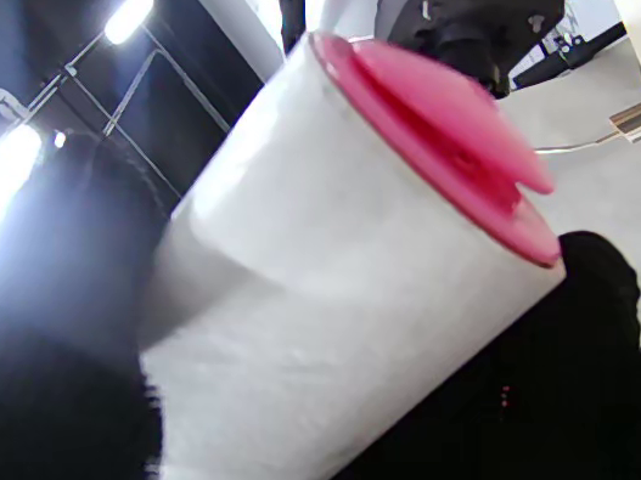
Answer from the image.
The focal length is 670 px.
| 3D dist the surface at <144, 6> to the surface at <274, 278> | 245.7 inches. |
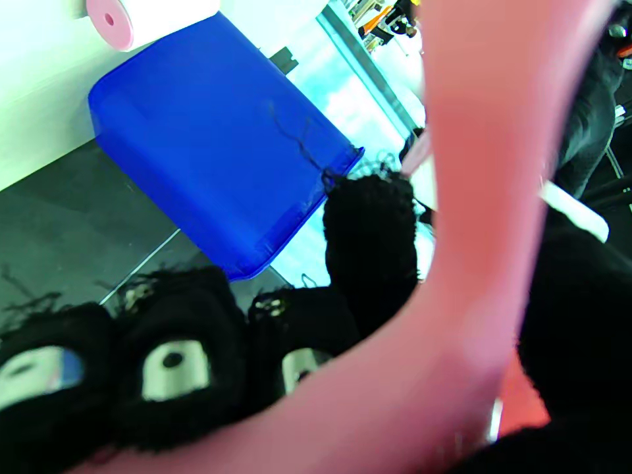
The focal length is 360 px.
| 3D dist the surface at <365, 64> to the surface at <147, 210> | 29.9 inches. |
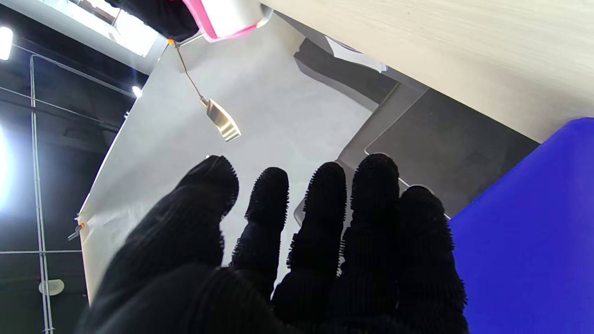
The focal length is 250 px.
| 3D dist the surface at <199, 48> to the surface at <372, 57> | 25.1 inches. |
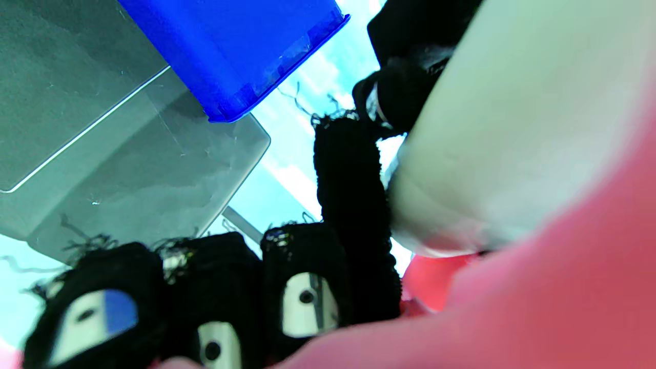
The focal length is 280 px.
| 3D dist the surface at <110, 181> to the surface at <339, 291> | 17.3 inches. |
